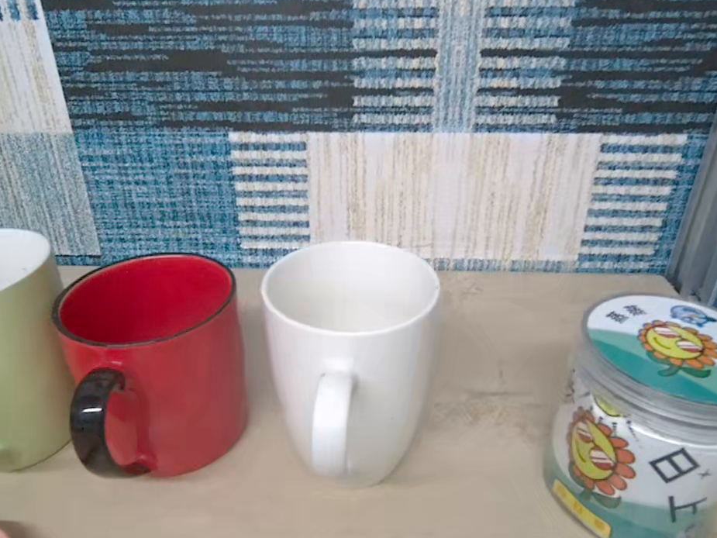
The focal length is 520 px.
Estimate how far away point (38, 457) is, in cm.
28.3
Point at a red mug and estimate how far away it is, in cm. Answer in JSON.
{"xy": [145, 315], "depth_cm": 30.4}
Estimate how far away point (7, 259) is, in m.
0.284
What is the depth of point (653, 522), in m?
0.230
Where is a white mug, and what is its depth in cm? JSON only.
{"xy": [346, 293], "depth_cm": 27.7}
